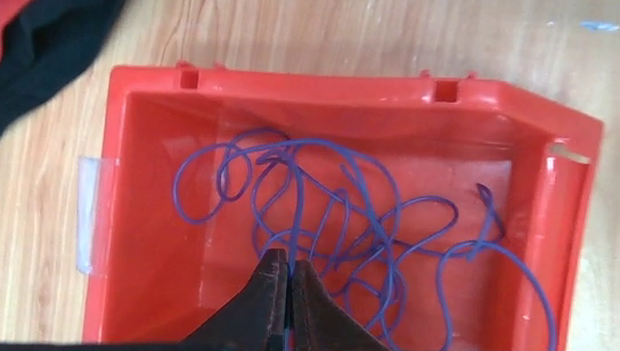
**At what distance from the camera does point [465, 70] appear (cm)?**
About 22.8 centimeters

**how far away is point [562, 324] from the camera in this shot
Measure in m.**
About 0.182 meters

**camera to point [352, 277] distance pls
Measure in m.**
About 0.234 meters

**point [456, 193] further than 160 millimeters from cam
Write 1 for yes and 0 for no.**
1

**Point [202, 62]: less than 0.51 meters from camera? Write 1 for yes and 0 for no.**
1

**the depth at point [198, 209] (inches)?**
About 9.5 inches

